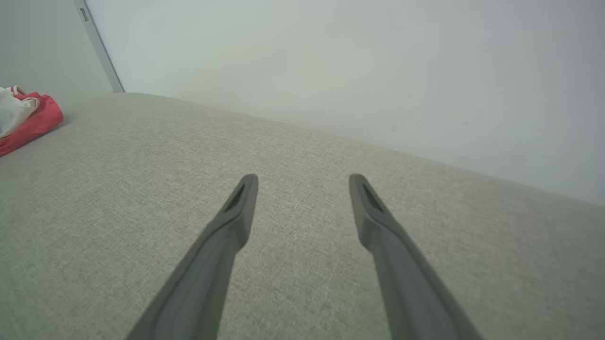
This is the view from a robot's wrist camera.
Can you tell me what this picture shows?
Two dark gripper fingers reach out over a mostly bare, speckled grey surface beside a pale wall, with a red and white item at the left edge.
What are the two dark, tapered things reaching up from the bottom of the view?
They are the two fingers of a gripper.
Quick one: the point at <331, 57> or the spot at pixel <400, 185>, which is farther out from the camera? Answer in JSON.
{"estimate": "point at <331, 57>"}
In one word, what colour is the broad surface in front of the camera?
Grey
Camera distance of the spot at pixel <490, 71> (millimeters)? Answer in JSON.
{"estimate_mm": 325}
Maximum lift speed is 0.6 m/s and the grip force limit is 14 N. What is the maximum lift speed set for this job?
0.6 m/s
